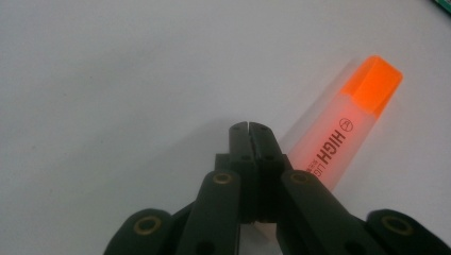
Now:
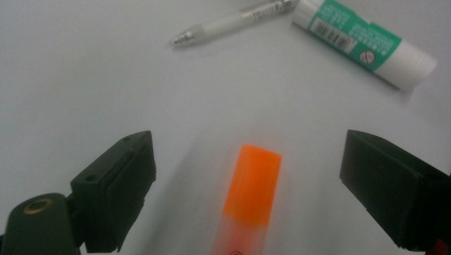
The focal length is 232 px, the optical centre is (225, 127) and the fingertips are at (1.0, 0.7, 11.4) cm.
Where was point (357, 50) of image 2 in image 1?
out of view
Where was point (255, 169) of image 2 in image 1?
[380, 74]
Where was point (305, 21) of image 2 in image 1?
out of view
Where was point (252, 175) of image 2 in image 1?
[377, 78]
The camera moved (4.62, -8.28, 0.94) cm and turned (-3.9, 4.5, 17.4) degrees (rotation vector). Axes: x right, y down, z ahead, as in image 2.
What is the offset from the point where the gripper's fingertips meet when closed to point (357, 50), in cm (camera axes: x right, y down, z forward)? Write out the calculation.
Same point in image 1: out of view, so can't triangulate
Depth by eye ≈ 15.7 cm
Right of the camera ≈ 9.1 cm
Down from the camera ≈ -5.3 cm
Offset = (right, down, depth) − fingertips = (9.1, -5.3, 15.7) − (1.0, 0.7, 11.4) = (8.1, -6.0, 4.3) cm
Between the fingers? no
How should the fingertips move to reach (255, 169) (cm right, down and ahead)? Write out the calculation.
Same point in image 1: (380, 74)
Lens distortion: small
Corrected for the turn = (380, 74) rotated by (3.9, -4.5, -17.4) degrees = (334, 19)
Shift in y = 19 − 169 = -150 px
Pixels from centre = 19 − 127 = -108 px
Depth = (focal length × move down − pixels from centre × move ahead) ÷ shift = (232 × (-8.28) − (-108) × 0.94) ÷ (-150) = (-1920.96 − (-101.52)) ÷ (-150) = -1819.44 ÷ (-150) = 12.1 cm
Right of the camera = (x − centre x) × depth ÷ focal length = (255 − 225) × 12.1 ÷ 232 = 1.6 cm
Down from the camera = (y − centre y) × depth ÷ focal length = (169 − 127) × 12.1 ÷ 232 = 2.2 cm
Offset = (right, down, depth) − fingertips = (1.6, 2.2, 12.1) − (1.0, 0.7, 11.4) = (0.6, 1.5, 0.7) cm
Between the fingers? maybe
